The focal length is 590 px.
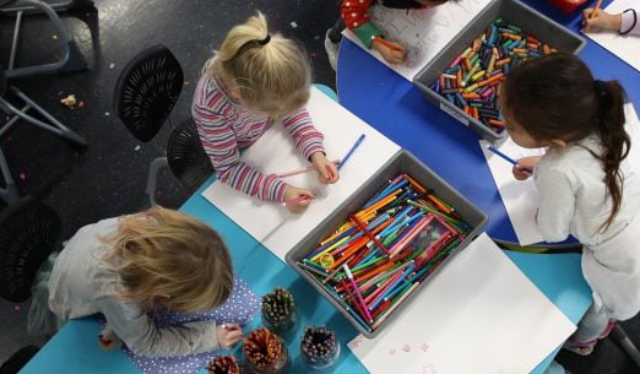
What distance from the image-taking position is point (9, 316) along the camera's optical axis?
2.47 metres

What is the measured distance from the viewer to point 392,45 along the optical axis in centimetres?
187

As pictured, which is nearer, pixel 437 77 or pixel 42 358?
pixel 42 358

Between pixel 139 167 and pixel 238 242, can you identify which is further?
pixel 139 167

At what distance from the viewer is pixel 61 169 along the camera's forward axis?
9.09 feet

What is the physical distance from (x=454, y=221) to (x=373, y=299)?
0.30 meters

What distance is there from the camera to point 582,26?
189cm

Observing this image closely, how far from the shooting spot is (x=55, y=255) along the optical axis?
6.13 feet

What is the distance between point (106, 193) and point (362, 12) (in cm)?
149

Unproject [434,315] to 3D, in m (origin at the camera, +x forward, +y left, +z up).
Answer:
(1.49, -0.29, -0.32)

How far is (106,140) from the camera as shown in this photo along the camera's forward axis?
2.83 meters

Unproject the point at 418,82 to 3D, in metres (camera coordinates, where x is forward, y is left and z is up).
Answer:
(1.72, -0.28, 0.30)

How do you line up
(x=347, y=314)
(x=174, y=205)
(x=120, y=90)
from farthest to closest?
(x=174, y=205)
(x=120, y=90)
(x=347, y=314)

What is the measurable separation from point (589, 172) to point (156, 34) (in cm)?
236

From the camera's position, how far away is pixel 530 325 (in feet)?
4.84

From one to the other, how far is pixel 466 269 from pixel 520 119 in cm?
40

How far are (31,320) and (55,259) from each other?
0.22 meters

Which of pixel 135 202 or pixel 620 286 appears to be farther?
pixel 135 202

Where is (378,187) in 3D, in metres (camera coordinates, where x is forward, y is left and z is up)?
(1.60, -0.16, 0.00)

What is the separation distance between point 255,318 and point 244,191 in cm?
35

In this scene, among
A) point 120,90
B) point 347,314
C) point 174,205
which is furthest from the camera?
point 174,205

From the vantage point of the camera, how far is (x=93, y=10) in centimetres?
316

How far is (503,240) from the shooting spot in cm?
159
